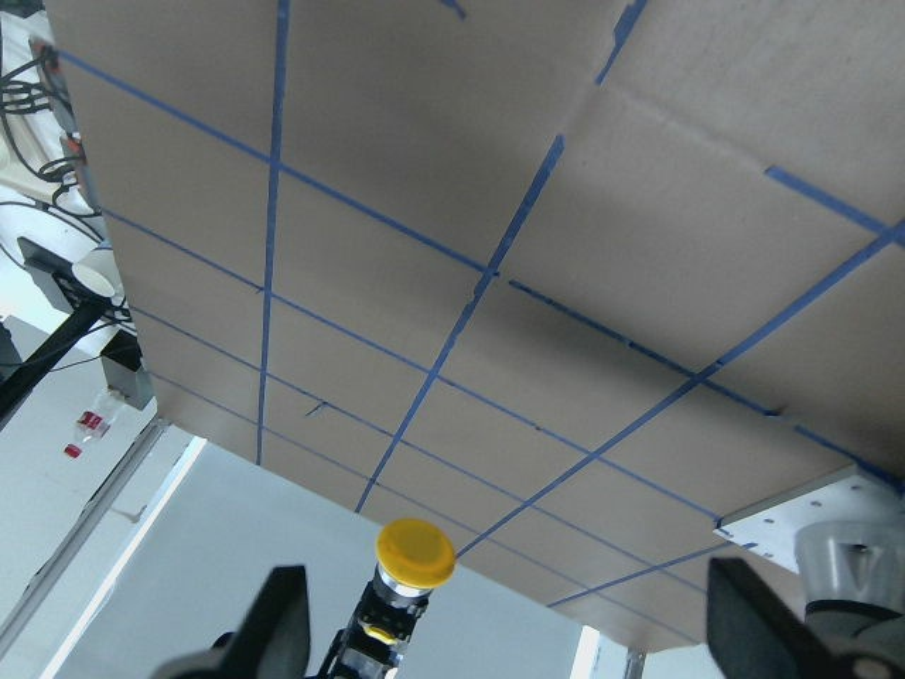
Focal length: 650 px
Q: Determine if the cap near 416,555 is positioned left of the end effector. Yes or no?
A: Yes
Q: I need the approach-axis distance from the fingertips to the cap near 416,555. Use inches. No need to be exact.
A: Something like 9 inches.
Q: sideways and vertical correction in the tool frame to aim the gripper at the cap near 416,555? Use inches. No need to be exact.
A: You'd move 1 inch to the left and 4 inches down.
